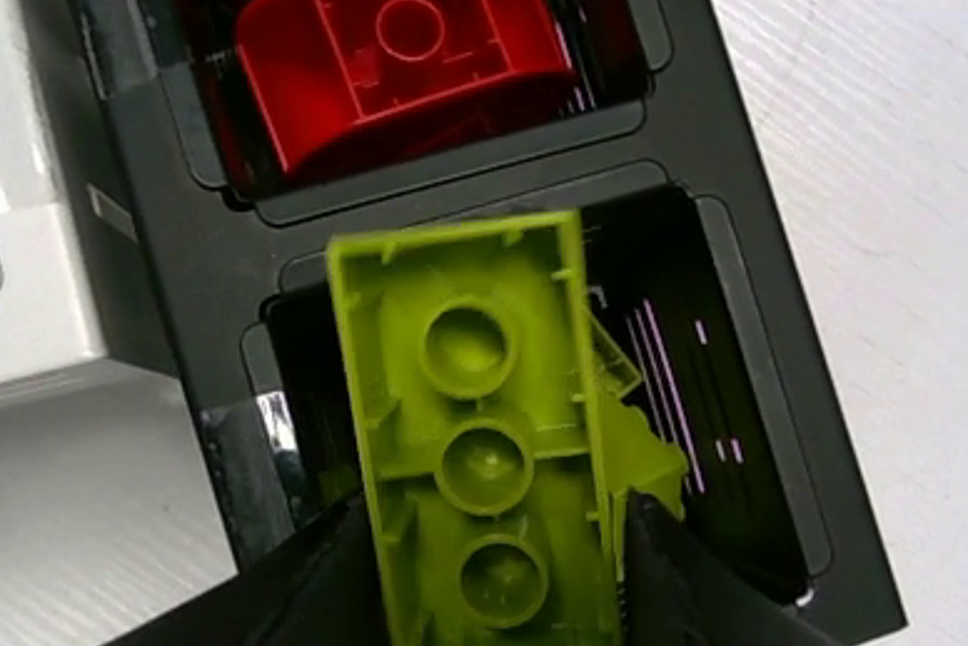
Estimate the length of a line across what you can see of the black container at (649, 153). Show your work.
Physical span ≈ 10.4 cm
Opposite edges: (161, 304), (746, 120)
Span in the image = √((746 - 161)² + (304 - 120)²) = 613 px
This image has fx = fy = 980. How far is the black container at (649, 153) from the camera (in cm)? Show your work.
Distance = focal length × physical span / span in the image = 980 × 10.4 / 613 = 16.6 cm
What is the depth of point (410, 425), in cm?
13.6
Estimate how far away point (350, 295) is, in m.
0.128
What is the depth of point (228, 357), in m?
0.162
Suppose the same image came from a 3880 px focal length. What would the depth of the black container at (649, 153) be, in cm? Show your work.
Distance = focal length × physical span / span in the image = 3880 × 10.4 / 613 = 65.8 cm
